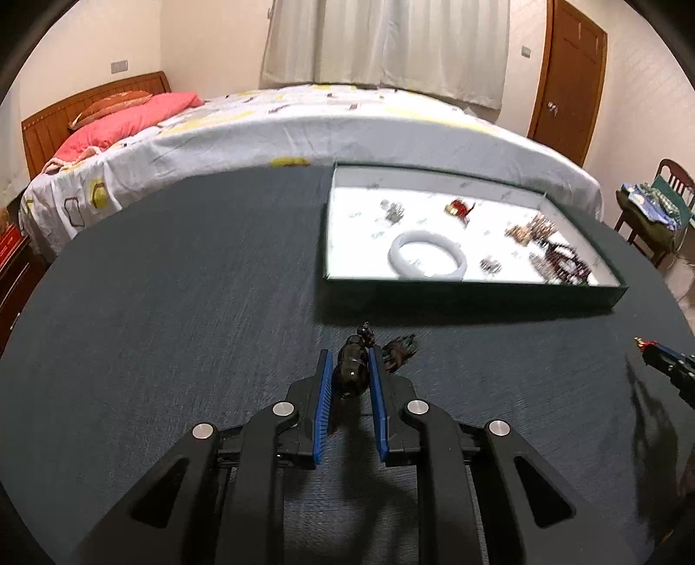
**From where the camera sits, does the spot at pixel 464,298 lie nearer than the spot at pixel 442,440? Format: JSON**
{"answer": false}

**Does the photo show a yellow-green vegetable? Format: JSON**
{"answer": false}

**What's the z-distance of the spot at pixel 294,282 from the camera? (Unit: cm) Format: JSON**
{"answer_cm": 20.4}

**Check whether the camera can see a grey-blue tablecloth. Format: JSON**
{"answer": true}

